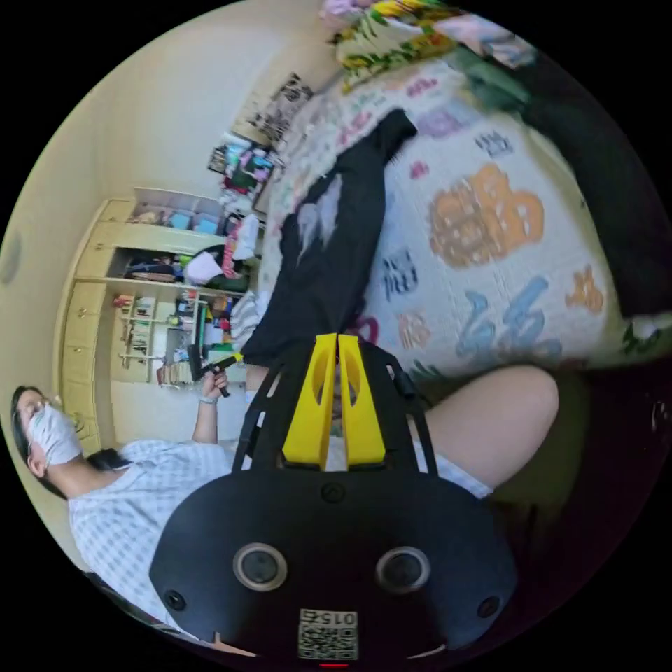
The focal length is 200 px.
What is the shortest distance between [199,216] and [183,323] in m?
1.896

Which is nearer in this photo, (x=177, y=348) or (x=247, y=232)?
(x=247, y=232)

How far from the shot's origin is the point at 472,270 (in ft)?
0.884

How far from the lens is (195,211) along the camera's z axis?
243.8 centimetres

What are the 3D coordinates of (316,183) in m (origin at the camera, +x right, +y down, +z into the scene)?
(-0.092, -0.722, 0.724)

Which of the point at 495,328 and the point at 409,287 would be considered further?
the point at 409,287

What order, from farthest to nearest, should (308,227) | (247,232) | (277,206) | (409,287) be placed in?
(247,232) → (277,206) → (308,227) → (409,287)

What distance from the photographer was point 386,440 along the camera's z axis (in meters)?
0.063

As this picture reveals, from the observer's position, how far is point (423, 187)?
334mm

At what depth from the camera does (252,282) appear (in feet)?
9.846

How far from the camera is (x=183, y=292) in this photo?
7.990 ft

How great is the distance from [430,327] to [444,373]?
3.84 inches

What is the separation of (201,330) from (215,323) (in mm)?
391

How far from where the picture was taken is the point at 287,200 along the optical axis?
1.049 meters

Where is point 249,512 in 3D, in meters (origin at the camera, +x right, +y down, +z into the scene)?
(-0.023, 0.045, 0.038)

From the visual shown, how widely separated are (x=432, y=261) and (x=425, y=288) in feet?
0.182

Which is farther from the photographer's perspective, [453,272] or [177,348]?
[177,348]

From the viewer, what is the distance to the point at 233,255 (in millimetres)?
1740

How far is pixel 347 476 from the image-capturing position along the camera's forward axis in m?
0.049

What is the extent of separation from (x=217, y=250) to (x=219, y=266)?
24.6 centimetres

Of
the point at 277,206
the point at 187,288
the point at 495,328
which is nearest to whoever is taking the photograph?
the point at 495,328

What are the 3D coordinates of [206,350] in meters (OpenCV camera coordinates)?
(-1.943, 0.110, 2.588)

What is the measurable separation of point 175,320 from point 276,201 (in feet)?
8.312
